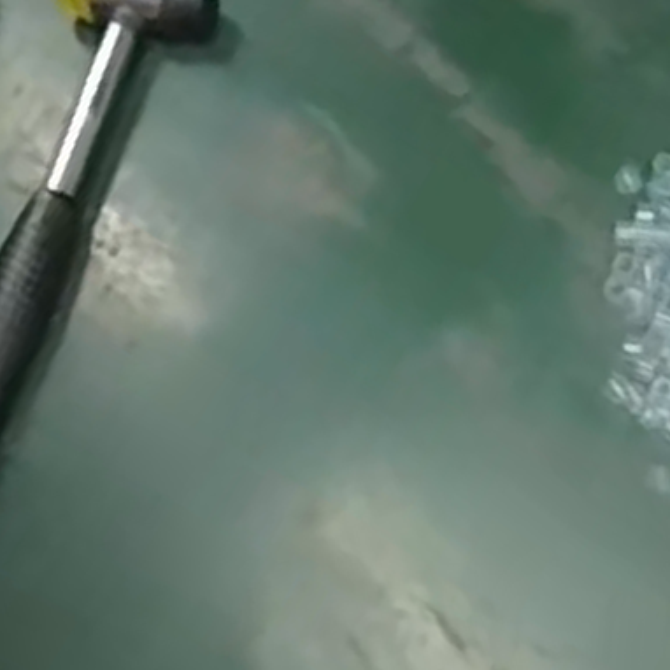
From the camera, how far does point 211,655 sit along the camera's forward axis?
44.0 cm

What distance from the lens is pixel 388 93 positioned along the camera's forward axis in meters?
0.51

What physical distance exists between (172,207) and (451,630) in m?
0.19

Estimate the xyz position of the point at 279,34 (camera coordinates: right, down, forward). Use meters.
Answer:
(-0.022, -0.120, 0.531)

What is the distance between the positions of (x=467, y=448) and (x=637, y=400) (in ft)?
0.20

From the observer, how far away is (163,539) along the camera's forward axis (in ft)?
1.49

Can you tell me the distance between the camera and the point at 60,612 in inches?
17.69

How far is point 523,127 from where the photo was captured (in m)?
0.50

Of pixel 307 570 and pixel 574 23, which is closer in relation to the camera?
pixel 307 570

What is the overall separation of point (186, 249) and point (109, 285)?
3.0cm

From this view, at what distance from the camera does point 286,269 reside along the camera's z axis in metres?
0.48

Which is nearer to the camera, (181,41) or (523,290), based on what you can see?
(523,290)

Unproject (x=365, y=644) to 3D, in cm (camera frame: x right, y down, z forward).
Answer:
(1.0, 9.9, 42.9)

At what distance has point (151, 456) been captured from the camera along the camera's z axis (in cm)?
46.2

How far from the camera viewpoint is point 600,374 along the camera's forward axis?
447 mm

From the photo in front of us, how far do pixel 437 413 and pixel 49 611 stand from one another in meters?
0.14

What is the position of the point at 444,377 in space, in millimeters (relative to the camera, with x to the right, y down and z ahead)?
(38, 15, 459)

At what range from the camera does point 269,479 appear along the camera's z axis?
0.46m

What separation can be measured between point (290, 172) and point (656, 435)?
16.8cm

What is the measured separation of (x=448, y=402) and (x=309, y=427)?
4.8 cm

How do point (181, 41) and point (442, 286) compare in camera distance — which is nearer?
point (442, 286)
